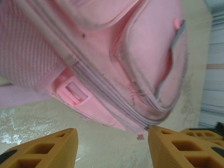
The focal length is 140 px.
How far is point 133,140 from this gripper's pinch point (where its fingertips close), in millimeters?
256

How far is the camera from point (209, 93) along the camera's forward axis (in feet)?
2.183

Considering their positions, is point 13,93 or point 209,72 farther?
point 209,72

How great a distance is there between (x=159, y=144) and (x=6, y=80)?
17.9 centimetres

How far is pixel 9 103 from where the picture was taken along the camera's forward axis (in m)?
0.165

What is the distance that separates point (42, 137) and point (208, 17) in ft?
2.613

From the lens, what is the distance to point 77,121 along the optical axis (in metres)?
0.226

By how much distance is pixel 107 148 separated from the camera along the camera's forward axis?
0.272m

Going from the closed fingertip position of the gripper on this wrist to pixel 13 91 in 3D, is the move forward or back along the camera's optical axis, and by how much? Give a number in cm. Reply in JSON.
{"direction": "forward", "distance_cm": 7.3}

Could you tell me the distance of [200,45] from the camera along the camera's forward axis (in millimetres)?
575

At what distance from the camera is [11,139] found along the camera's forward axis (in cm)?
16.9

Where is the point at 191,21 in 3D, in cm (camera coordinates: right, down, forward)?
(29.4, -23.0, 49.6)

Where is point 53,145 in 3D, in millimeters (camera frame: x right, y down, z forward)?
(-30, 32, 70)

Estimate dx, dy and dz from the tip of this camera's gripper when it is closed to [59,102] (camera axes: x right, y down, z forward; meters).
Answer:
(-0.079, -0.007, 0.112)

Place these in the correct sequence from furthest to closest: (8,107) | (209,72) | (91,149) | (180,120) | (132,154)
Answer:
(209,72) > (180,120) > (132,154) > (91,149) > (8,107)

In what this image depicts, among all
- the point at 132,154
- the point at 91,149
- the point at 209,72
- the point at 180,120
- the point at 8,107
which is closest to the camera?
the point at 8,107

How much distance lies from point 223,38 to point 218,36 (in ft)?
0.082

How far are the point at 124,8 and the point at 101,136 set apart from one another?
0.709ft

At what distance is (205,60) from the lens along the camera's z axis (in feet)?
2.070

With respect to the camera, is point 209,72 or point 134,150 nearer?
point 134,150

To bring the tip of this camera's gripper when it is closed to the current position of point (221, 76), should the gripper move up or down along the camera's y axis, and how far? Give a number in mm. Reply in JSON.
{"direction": "up", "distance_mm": 72}

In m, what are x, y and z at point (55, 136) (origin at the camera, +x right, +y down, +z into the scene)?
(-0.032, 0.030, 0.079)

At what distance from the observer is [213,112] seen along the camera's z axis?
64.2 centimetres

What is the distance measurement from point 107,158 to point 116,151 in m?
0.025

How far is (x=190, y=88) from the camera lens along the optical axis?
1.761 feet

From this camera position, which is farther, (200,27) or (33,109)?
(200,27)

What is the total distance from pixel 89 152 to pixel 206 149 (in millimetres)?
222
